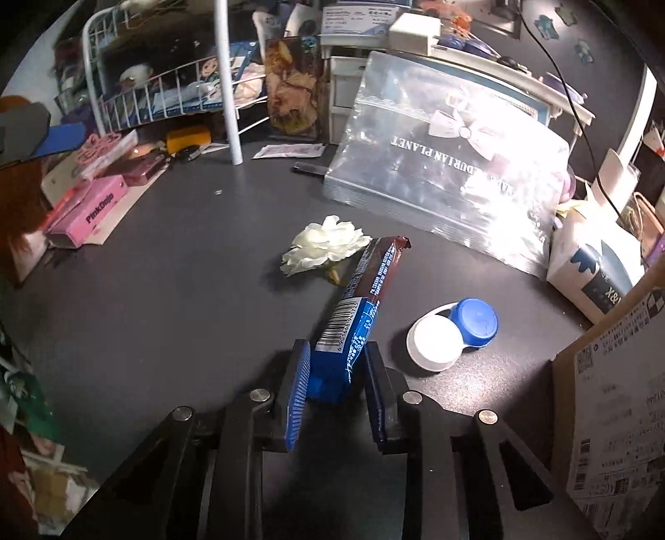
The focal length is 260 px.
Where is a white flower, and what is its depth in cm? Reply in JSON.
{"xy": [333, 241], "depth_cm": 14.3}
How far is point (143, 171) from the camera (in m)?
0.248
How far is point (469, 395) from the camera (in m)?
0.117
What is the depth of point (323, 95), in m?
0.259
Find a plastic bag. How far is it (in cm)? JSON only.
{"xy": [435, 152], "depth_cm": 19.5}
